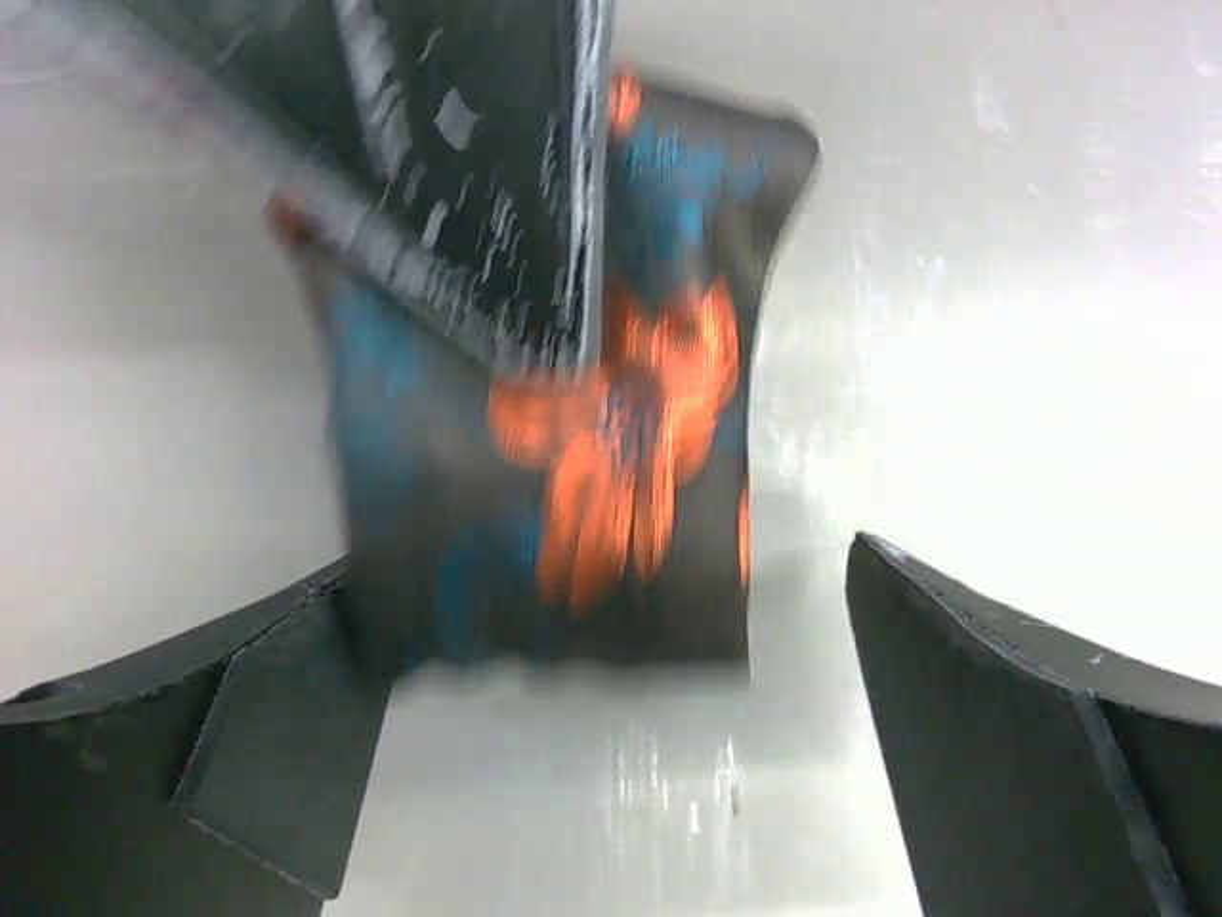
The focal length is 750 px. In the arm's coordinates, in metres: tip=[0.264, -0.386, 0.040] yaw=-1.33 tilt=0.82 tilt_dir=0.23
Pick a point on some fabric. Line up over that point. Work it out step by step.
Fabric: at (545, 520)
Spot straight below the gripper: (625, 555)
Error right in the picture ≈ -0.011 m
Error up in the picture ≈ 0.012 m
Picture right, in the arm's axes = (cos(yaw), sin(yaw)) = (cos(-1.33), sin(-1.33)) = (0.238, -0.971)
Picture up, in the arm's axes = (-sin(yaw), cos(yaw)) = (0.971, 0.238)
Move = error right × picture right + error up × picture up = -0.011 × (0.238, -0.971) + 0.012 × (0.971, 0.238) = (0.009, 0.014) m
New position = tip + move = (0.264, -0.386) + (0.009, 0.014) = (0.273, -0.372) m
Length of the move = √(0.009² + 0.014²) = 0.017 m
Lined up already (within 0.02 m)? 0.017 < 0.02, so yes
